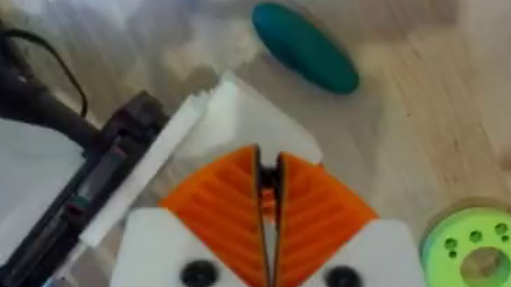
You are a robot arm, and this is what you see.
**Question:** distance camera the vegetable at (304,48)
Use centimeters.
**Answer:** 34.6

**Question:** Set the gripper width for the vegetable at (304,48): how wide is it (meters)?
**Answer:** 0.034

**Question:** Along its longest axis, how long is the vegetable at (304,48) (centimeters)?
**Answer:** 9.1

